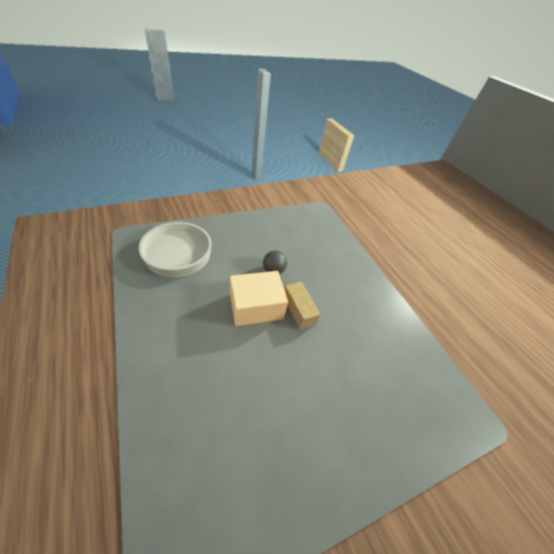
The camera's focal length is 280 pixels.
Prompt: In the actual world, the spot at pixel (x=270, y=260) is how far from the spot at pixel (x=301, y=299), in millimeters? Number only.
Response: 79

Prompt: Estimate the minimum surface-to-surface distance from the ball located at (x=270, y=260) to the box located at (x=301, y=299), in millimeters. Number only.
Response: 32

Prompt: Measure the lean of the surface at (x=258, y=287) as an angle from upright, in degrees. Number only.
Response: 90

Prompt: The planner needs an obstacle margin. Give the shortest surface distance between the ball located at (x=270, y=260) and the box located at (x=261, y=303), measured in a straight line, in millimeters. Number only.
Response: 18

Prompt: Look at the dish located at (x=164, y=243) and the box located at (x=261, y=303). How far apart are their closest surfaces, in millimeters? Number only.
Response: 65

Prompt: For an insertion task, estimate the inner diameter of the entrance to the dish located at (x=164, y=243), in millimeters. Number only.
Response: 102

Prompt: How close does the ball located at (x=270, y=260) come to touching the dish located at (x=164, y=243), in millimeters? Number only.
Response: 86

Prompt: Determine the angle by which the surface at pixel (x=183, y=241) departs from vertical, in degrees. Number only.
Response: 90

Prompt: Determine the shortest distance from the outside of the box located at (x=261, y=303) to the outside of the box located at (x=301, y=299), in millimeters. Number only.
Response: 10

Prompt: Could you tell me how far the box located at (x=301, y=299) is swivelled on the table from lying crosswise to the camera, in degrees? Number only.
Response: 67

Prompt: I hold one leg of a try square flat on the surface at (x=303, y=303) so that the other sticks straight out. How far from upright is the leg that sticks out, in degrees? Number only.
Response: 0

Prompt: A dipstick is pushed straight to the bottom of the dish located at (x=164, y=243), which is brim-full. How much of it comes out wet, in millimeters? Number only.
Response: 16

